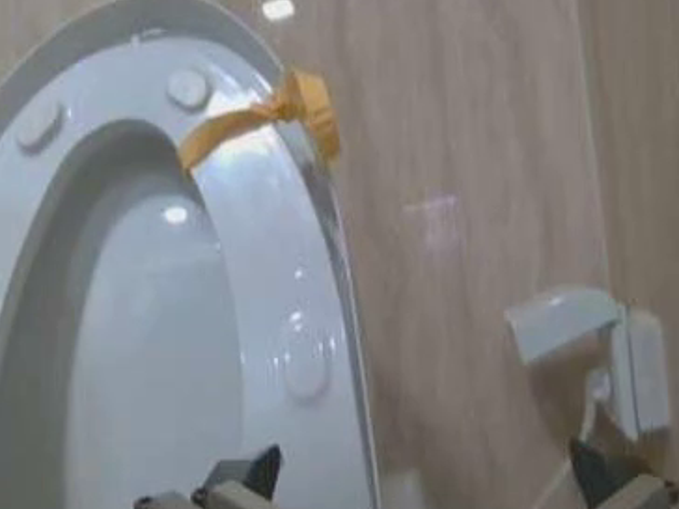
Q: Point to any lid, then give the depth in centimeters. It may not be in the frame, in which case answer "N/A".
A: x=103, y=362, 53.5 cm
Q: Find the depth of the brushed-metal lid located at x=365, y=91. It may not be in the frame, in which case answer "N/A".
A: N/A
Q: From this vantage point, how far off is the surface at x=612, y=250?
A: 71.7 cm
